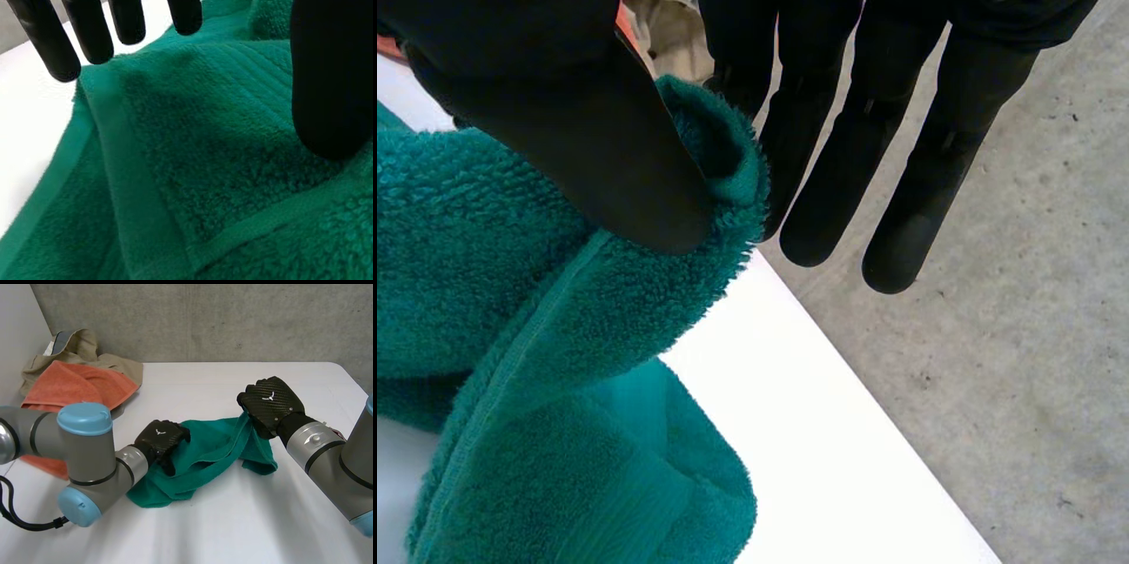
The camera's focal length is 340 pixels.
depth from camera for point (64, 88)
Tell me briefly. -> Close to 329 millimetres.
what depth is point (62, 101) at
Tell me briefly. -> Somewhere near 303 millimetres.
Checking: how far is point (71, 101) from my camera right now? Tell me briefly. -> 298 millimetres, roughly.
